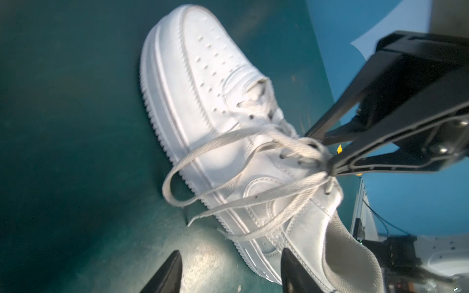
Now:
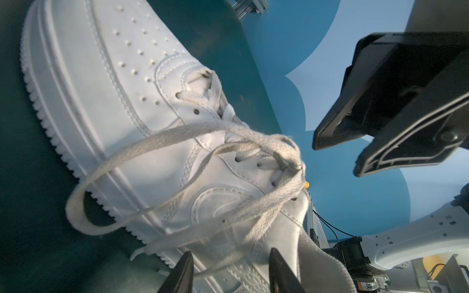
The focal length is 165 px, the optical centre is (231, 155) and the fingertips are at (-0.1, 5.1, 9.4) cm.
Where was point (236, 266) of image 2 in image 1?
[273, 235]
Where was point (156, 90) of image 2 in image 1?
[223, 102]
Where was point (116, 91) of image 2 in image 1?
[197, 104]
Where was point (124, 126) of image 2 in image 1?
[202, 129]
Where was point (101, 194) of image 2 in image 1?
[185, 174]
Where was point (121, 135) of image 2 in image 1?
[200, 136]
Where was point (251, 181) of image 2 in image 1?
[291, 175]
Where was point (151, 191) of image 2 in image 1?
[217, 174]
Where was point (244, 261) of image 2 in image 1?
[279, 233]
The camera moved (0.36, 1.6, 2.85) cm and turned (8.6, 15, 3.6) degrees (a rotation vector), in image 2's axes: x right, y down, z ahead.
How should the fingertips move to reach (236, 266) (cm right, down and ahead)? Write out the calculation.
Same point in image 1: (273, 235)
Lens distortion: small
Corrected for the turn = (273, 235) rotated by (-8.6, -15, -3.6) degrees = (237, 263)
Shift in y = 263 - 266 = -3 px, too small to triangulate
Depth ≈ 9.6 cm
Right of the camera ≈ 0.3 cm
Down from the camera ≈ 6.1 cm
From the fingertips = (right, down, depth) - fingertips = (0.3, 6.1, 9.6) - (-0.1, 5.1, 9.4) = (0.4, 1.0, 0.2) cm
Between the fingers? yes
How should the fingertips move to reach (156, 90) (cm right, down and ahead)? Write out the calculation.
Same point in image 1: (223, 102)
Lens distortion: small
Corrected for the turn = (223, 102) rotated by (-8.6, -15, -3.6) degrees = (177, 128)
Shift in y = 128 - 90 = 38 px
Pixels from centre = 128 - 155 = -27 px
Depth = (focal length * move down - pixels from centre * move ahead) / shift = (165 * 1.6 - (-27) * 2.85) / 38 = (264 - (-76.95)) / 38 = 340.95 / 38 = 9.0 cm
Right of the camera ≈ -4.1 cm
Down from the camera ≈ -3.3 cm
From the fingertips = (right, down, depth) - fingertips = (-4.1, -3.3, 9.0) - (-0.1, 5.1, 9.4) = (-4.0, -8.4, -0.4) cm
Between the fingers? no
